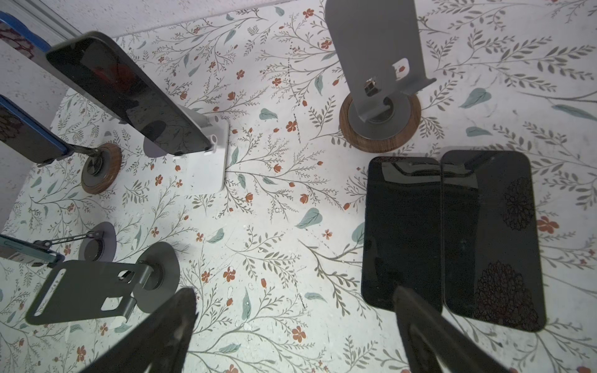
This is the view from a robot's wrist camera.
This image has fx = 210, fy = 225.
The gripper's remaining advance to be level with the dark phone at <492, 260> is 7.2 centimeters.
Relative to the end effector, the dark phone at <492, 260> falls on the right.
